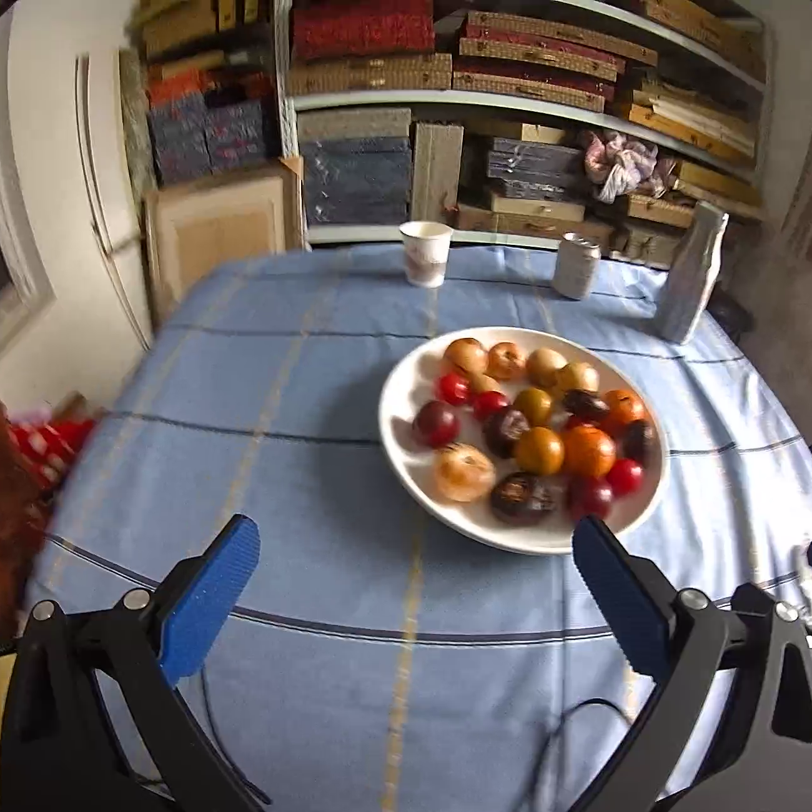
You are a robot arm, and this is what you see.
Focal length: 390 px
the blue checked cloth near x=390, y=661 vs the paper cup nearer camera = blue checked cloth
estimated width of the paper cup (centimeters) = 6.0
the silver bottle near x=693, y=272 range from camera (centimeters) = 39.6
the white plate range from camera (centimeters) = 34.9
